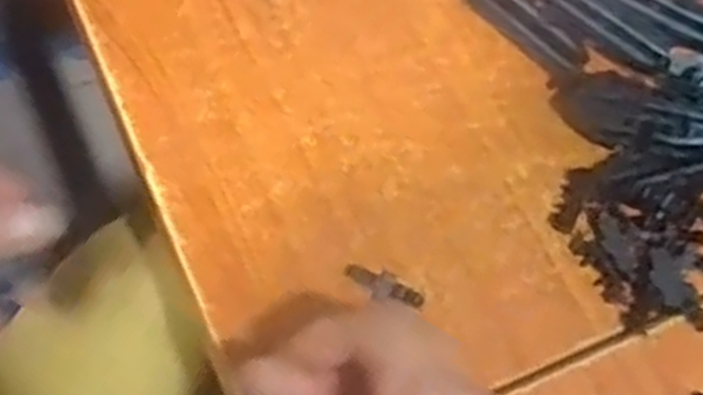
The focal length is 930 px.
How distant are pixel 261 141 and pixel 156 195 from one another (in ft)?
0.192

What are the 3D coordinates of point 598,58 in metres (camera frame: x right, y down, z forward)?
(0.124, -0.071, 0.483)

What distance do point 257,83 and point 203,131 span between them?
0.039 m

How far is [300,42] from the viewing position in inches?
18.38

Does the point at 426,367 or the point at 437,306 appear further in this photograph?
the point at 437,306

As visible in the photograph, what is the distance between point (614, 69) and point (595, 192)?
0.068 meters

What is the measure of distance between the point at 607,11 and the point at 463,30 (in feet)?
0.245

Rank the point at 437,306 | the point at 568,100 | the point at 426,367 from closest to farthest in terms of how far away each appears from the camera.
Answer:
the point at 426,367 < the point at 437,306 < the point at 568,100

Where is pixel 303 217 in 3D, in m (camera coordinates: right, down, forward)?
(-0.023, 0.009, 0.435)

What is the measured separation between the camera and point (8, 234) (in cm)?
35.3

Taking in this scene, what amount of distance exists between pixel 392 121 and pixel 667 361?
0.535ft

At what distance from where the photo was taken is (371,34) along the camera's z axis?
1.565ft

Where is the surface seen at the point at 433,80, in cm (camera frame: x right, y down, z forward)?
(4.1, -5.9, 47.4)

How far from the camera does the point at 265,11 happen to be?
0.470 metres

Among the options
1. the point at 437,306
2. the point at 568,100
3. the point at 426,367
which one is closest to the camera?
the point at 426,367

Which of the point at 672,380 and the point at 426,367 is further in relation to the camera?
the point at 672,380

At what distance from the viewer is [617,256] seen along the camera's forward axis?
0.447 m

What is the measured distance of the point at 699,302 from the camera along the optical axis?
1.467ft

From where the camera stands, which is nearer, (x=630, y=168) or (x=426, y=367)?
(x=426, y=367)

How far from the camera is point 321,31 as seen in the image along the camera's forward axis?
0.471 m

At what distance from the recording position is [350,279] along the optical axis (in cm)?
42.7

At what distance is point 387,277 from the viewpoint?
0.426 m

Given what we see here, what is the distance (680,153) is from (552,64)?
0.077 meters
